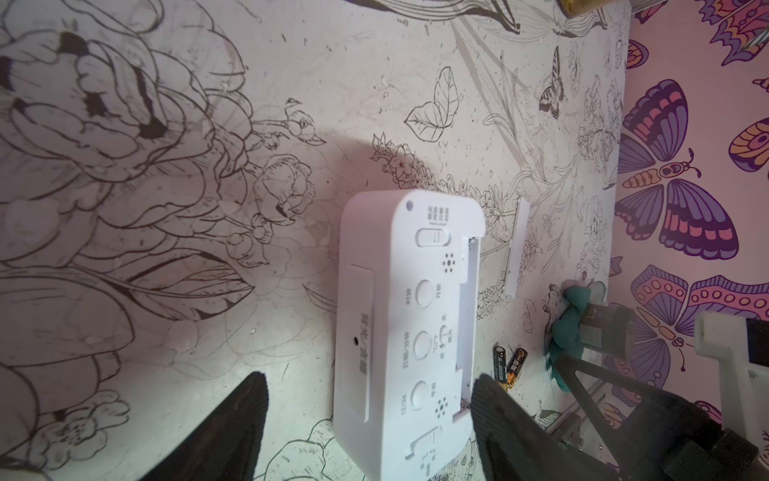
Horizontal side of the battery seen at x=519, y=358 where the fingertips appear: left
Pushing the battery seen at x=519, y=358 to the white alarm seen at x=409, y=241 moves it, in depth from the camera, closer
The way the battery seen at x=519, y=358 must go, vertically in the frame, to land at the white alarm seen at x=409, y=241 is up.
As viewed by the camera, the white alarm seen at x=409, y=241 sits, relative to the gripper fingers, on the right.
